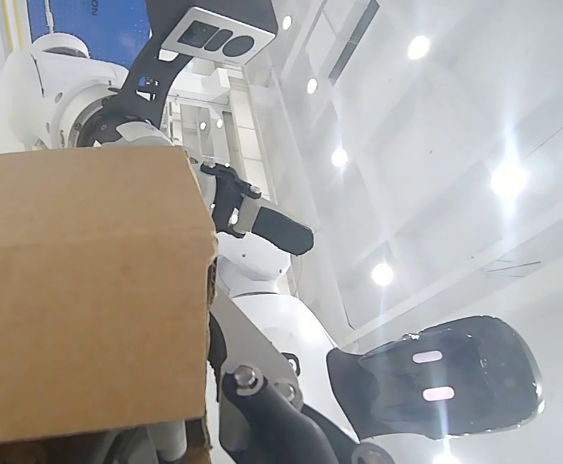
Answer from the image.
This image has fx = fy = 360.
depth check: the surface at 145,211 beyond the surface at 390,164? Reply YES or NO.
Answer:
NO
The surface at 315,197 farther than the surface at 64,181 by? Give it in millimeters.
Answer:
5679mm
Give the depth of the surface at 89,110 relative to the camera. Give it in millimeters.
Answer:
230mm
